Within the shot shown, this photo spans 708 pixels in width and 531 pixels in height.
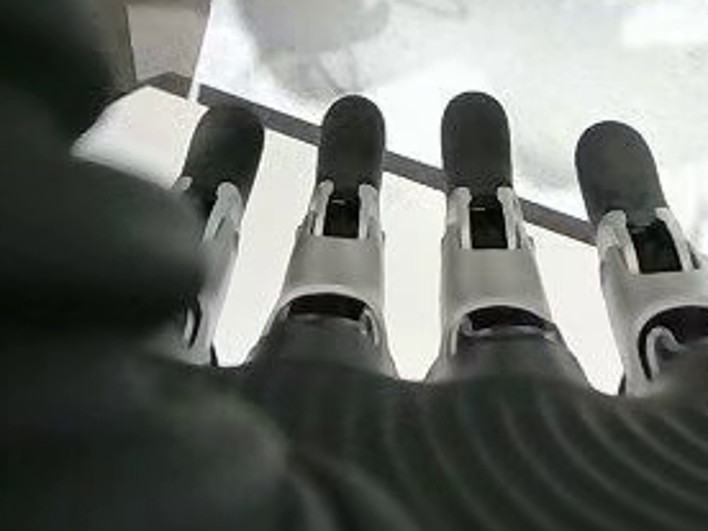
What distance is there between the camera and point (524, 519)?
64 mm

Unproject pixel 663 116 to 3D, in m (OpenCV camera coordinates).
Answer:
(0.201, -0.097, 0.489)

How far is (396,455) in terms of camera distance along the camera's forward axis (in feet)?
0.23

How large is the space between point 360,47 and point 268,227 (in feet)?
0.61

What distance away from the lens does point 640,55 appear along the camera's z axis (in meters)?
0.48

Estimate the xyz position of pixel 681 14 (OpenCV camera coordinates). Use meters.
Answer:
(0.210, -0.160, 0.470)

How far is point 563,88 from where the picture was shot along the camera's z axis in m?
0.50

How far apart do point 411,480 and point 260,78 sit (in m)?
0.51

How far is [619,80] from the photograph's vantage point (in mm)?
489

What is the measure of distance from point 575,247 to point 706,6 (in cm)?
18.0

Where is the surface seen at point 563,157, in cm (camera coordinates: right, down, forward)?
(14.1, -7.3, 50.9)

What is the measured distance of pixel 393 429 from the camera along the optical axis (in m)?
0.07

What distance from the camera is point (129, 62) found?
56.0 cm

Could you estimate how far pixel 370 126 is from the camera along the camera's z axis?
0.16 meters

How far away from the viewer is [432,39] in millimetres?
509
